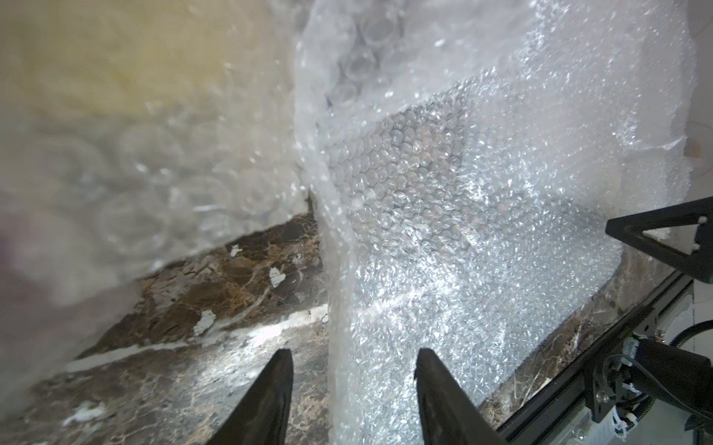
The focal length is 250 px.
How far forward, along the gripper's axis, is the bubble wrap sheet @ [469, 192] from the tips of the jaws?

The forward offset of the bubble wrap sheet @ [469, 192] from the gripper's fingertips along the tool axis is 12.4 centimeters.

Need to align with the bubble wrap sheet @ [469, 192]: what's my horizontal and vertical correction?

In the plane at right angles to the fingers, the tool must move to align with the bubble wrap sheet @ [469, 192] by 9.2 centimeters right and 1.8 centimeters up.

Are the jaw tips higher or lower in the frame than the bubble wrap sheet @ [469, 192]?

In the frame, the jaw tips appear lower than the bubble wrap sheet @ [469, 192].

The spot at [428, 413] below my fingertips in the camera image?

Yes.

